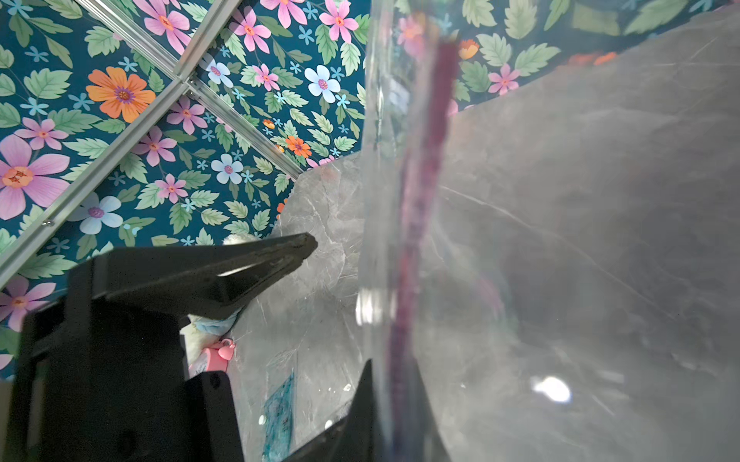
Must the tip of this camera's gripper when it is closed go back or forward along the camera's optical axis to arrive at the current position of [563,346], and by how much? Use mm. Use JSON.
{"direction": "forward", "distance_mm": 165}

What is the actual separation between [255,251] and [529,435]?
0.954 ft

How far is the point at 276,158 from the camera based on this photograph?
89.9 centimetres

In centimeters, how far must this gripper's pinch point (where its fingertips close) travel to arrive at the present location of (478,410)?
24.8

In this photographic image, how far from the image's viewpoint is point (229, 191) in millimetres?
791

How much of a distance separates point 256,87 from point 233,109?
155 mm

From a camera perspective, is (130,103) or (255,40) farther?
(130,103)

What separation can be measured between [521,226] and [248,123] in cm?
82.9

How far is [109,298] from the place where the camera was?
92 mm

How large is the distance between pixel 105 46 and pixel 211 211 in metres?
0.405

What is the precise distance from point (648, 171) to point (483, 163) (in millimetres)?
199

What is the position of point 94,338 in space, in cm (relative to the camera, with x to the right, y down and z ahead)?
(-9.8, 3.6, 8.8)

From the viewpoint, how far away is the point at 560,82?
42.6cm

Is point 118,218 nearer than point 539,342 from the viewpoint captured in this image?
No

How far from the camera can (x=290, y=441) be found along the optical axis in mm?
399

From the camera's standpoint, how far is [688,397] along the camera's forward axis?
0.200 meters

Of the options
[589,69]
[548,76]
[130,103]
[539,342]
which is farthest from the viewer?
[130,103]

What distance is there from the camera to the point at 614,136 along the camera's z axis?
0.331 metres

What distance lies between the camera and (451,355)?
0.318 meters

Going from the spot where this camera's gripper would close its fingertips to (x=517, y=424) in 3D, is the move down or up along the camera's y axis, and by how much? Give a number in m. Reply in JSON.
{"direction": "down", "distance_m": 0.131}

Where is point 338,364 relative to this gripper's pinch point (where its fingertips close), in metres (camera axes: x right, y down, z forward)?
(-0.070, 0.159, 0.322)

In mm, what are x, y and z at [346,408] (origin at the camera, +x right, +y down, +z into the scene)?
(-51, 244, 369)

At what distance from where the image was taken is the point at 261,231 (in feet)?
2.822

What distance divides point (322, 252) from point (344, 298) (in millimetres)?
153

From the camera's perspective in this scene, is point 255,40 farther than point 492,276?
Yes

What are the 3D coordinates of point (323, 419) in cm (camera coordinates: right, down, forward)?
(-8.7, 27.0, 38.3)

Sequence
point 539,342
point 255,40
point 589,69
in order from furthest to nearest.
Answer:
1. point 255,40
2. point 589,69
3. point 539,342
